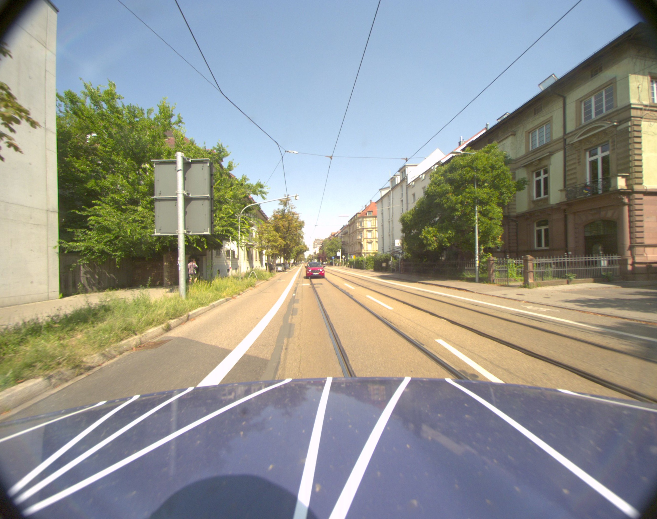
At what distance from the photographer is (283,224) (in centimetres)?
3356

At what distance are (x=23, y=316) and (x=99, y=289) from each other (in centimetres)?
545

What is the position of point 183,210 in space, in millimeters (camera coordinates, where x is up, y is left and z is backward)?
(2116, 6038, -9522)

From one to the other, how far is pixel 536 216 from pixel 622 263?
5944 mm

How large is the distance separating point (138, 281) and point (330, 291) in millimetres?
12155

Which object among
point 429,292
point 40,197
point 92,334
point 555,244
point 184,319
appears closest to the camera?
point 92,334

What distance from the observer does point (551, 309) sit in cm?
861

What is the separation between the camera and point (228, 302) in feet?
34.0

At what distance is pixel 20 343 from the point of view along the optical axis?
426cm

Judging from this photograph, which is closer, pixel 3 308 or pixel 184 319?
pixel 184 319

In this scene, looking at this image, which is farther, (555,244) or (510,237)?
(510,237)

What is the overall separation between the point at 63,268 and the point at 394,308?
1454cm

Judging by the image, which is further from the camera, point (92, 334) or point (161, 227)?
point (161, 227)

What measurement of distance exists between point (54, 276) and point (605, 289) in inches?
986

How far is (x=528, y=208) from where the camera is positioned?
18.0 meters

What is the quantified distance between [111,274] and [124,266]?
104cm

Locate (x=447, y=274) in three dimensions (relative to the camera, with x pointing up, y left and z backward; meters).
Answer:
(-1.23, -11.44, -22.45)

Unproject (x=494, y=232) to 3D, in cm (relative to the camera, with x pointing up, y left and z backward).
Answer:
(192, -1062, -1491)

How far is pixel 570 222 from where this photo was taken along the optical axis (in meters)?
15.0

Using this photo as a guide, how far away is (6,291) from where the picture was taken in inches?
311

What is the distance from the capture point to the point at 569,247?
14976 mm

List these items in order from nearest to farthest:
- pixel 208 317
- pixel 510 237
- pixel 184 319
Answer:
pixel 184 319 < pixel 208 317 < pixel 510 237

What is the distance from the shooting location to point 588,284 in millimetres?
12219
